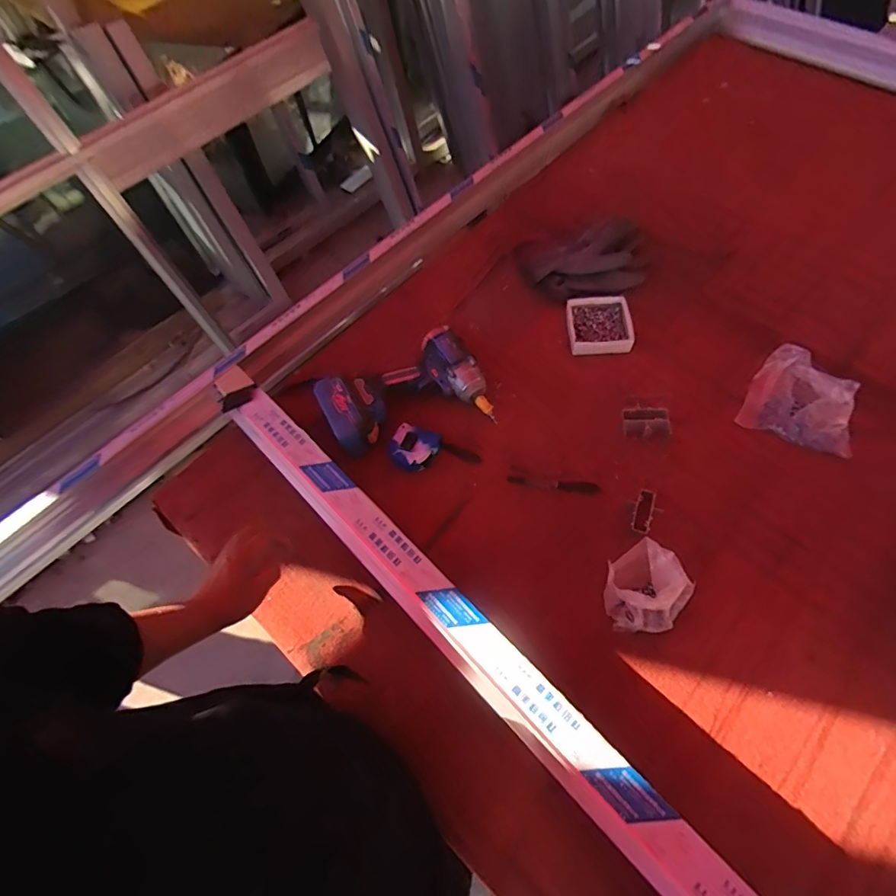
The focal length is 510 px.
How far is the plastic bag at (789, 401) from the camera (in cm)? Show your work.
Edges: (736, 415), (851, 453)
Physical size ~ 18.2 cm
Apparent size = sqrt((851 - 736)**2 + (453 - 415)**2) = 121 px
Depth = focal length * physical size / apparent size = 510 * 18.2 / 121 = 76.7 cm
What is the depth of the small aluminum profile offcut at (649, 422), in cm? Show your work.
Edges: (622, 422), (670, 422)
Physical size ~ 7.4 cm
Apparent size = 670 - 622 = 48 px
Depth = focal length * physical size / apparent size = 510 * 7.4 / 48 = 78.6 cm
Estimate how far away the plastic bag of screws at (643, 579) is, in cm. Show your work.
Edges: (648, 537), (648, 633)
Physical size ~ 12.3 cm
Apparent size = 633 - 537 = 96 px
Depth = focal length * physical size / apparent size = 510 * 12.3 / 96 = 65.3 cm
